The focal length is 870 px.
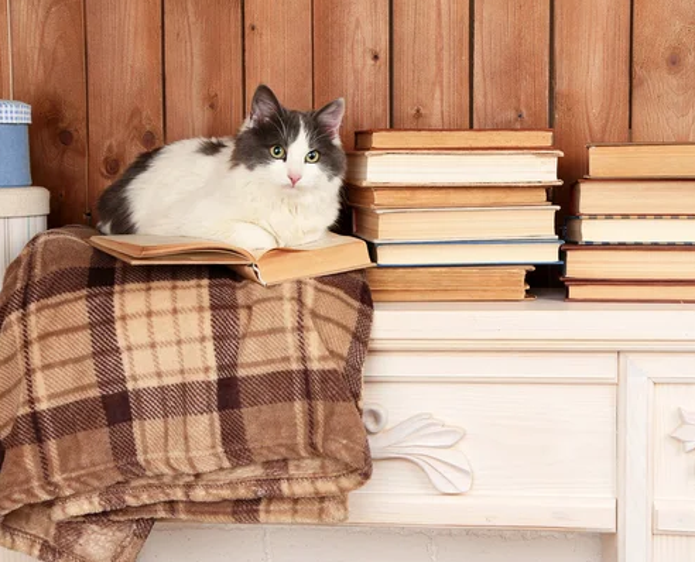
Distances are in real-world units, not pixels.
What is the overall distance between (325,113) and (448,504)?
0.53m

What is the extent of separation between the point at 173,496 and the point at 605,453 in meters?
0.52

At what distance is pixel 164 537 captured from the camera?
4.66 feet

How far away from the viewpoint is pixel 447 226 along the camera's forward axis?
113cm

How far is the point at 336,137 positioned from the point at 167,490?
51 centimetres

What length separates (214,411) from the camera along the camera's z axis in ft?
3.24

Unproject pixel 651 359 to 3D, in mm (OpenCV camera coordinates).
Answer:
(365, 94, 1040)

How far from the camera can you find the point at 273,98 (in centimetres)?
112

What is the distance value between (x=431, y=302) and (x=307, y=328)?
20cm

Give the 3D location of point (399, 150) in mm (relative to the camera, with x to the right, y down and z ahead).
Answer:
(67, -169, 1121)

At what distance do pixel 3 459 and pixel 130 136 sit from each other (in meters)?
0.58

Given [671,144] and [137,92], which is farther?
[137,92]

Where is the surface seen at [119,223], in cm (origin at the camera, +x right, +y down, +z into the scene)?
(-32, -8, 122)

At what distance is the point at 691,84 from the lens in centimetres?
129

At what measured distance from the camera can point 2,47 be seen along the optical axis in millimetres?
1372

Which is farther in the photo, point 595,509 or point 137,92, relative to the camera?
point 137,92

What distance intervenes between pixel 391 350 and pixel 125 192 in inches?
17.8

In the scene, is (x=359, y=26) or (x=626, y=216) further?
(x=359, y=26)

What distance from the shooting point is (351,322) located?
103cm

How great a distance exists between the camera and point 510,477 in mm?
1070

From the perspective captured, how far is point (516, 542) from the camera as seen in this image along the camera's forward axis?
4.45 feet
